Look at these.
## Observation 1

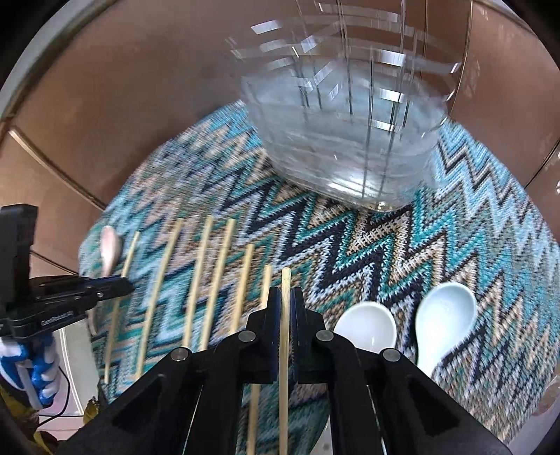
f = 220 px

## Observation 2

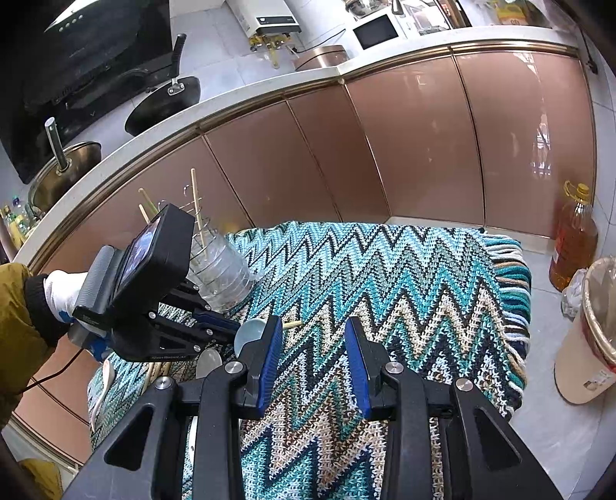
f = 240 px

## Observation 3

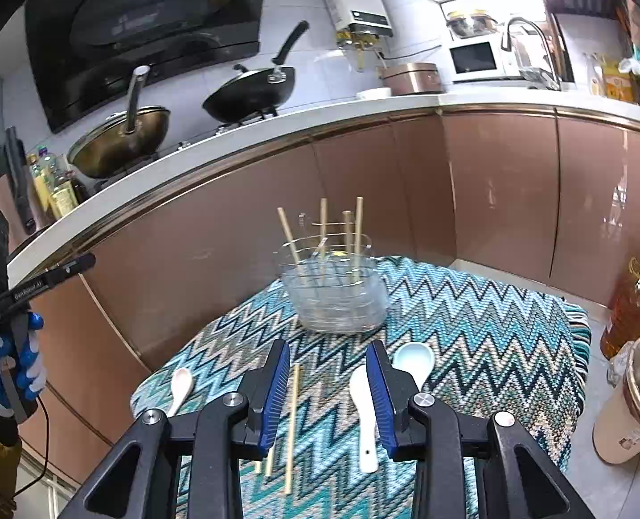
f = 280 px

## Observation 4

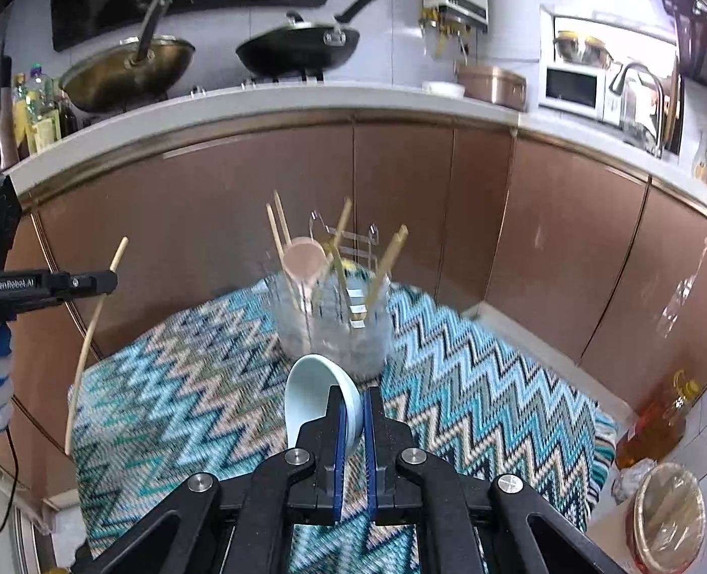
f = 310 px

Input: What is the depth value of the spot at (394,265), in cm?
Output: 76.4 cm.
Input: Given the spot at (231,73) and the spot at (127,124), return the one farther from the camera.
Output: The spot at (231,73).
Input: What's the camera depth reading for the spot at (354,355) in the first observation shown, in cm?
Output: 6.2 cm.
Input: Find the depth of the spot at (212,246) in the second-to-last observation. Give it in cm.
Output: 52.7 cm.
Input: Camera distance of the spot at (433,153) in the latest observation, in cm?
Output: 66.6 cm.
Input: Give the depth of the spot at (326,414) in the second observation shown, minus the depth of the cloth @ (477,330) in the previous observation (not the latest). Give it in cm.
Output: -18.1 cm.
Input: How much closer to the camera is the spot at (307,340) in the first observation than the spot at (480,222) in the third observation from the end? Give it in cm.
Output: 66.5 cm.
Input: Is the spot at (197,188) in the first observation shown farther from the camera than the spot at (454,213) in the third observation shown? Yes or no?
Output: No.
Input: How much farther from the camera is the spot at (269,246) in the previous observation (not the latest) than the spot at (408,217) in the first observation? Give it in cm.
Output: 43.9 cm.
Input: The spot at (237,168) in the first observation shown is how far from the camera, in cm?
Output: 22.4 cm.
